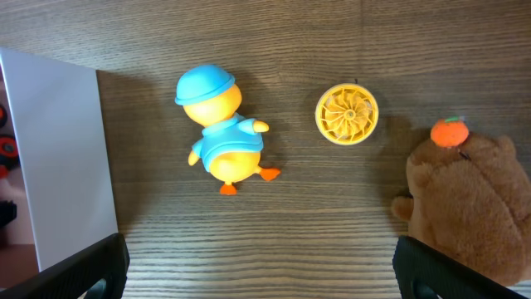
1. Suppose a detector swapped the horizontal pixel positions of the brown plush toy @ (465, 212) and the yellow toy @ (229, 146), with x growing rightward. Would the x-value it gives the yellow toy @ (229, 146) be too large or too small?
too large
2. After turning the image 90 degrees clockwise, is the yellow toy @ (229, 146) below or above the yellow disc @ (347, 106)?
above
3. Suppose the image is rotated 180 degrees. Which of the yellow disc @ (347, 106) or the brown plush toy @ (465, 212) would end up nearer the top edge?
the brown plush toy
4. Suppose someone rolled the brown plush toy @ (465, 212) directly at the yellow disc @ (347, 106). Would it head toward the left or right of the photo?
left
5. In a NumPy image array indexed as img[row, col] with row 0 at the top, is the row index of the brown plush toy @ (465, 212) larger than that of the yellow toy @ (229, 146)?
yes
